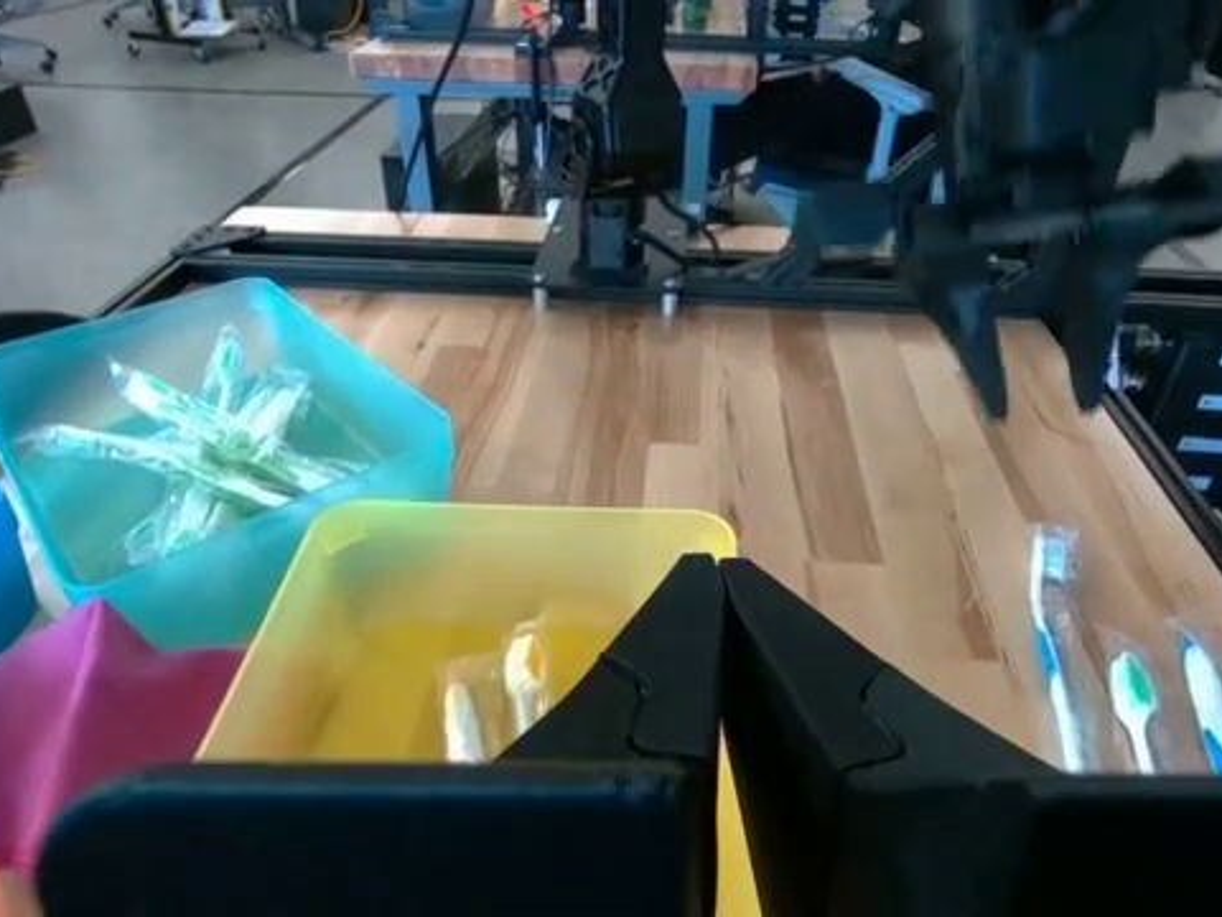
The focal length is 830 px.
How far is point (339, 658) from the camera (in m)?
0.37
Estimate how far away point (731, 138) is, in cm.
208.9
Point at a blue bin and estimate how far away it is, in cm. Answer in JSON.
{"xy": [194, 599], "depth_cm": 35.9}
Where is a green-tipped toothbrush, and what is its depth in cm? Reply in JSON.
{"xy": [1134, 699], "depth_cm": 35.7}
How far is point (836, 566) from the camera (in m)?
0.44
